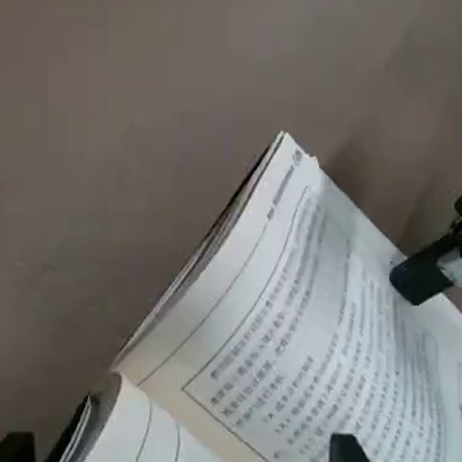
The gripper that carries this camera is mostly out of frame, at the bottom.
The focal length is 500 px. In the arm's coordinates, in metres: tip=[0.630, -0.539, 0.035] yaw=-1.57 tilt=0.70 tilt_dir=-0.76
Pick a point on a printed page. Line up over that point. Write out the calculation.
Printed page: at (291, 346)
Spot straight below the gripper: (186, 440)
Error right in the picture ≈ 0.045 m
Error up in the picture ≈ 0.036 m
Picture right, in the arm's axes = (cos(yaw), sin(yaw)) = (cos(-1.57), sin(-1.57)) = (0.001, -1.000)
Picture up, in the arm's axes = (-sin(yaw), cos(yaw)) = (1.000, 0.001)
Move = error right × picture right + error up × picture up = 0.045 × (0.001, -1.000) + 0.036 × (1.000, 0.001) = (0.036, -0.045) m
Goal = tip + move = (0.630, -0.539) + (0.036, -0.045) = (0.666, -0.584) m
Distance to move = √(0.036² + (-0.045)²) = 0.058 m
Lined up before moving (within 0.02 m)? 0.058 ≥ 0.02, so no
